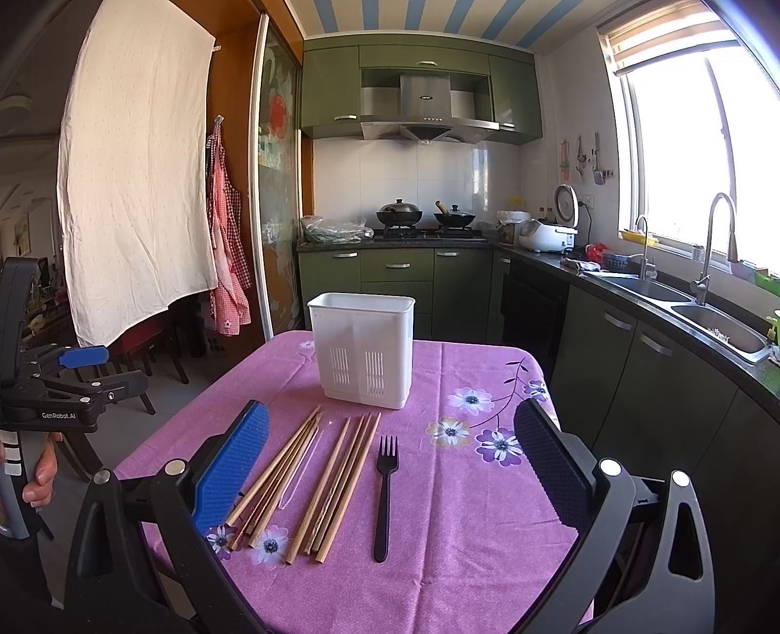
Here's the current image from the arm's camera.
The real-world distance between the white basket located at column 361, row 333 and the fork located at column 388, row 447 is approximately 0.155 meters.
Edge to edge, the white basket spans 0.139 meters.
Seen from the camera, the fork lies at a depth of 0.362 meters.
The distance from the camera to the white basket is 0.399 meters.
